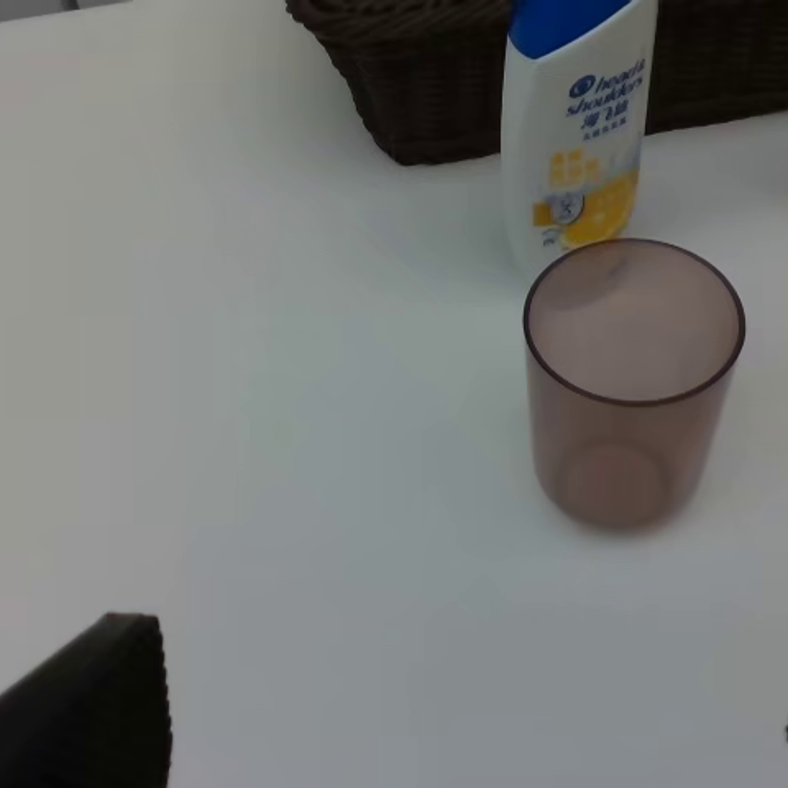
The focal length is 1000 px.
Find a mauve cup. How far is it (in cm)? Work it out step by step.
Position in the image: (631, 381)
Edges: (633, 238), (633, 531)
Size in the image = 531 - 238 = 293 px
Actual size: about 11.1 cm
Depth = focal length * actual size / size in the image = 1000 * 11.1 / 293 = 37.9 cm
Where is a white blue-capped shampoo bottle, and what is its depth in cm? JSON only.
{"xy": [578, 125], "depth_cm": 36.7}
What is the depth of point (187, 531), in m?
0.399
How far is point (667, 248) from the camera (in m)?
0.338
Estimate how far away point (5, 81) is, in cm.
57.5
